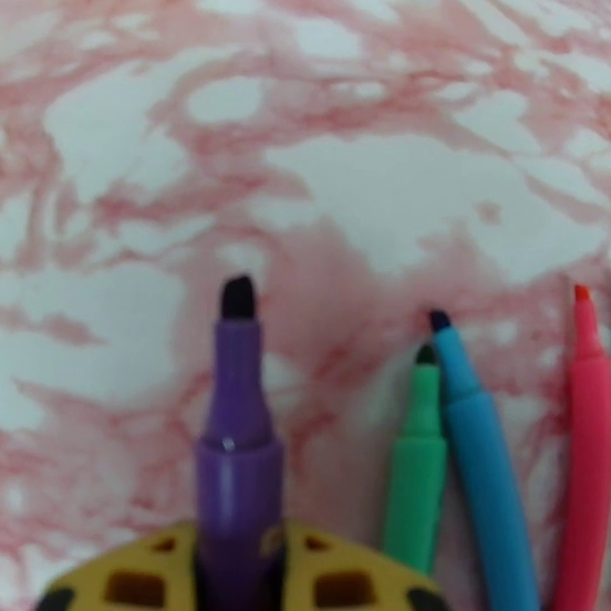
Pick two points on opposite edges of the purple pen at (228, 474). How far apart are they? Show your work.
Physical span ~ 1.4 cm
Edges: (196, 474), (282, 474)
Span in pixels = 282 - 196 = 86 px
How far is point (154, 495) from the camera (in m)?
0.118
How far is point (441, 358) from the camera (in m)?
0.117
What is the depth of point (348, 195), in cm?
14.2
